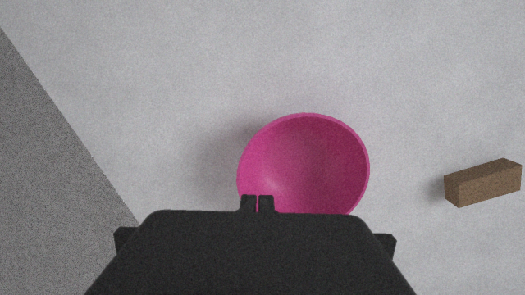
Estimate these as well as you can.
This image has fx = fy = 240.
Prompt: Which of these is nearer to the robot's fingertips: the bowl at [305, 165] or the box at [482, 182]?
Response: The bowl.

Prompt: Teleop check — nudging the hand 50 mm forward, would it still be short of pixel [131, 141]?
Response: Yes.

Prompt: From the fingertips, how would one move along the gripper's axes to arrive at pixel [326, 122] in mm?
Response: 66 mm right, 35 mm up and 91 mm forward.

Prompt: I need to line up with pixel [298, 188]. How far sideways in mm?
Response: 46 mm right.

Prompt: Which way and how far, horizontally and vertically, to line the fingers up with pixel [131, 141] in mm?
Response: 139 mm left and 11 mm up.

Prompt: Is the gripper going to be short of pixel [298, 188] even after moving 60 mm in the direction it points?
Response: Yes.

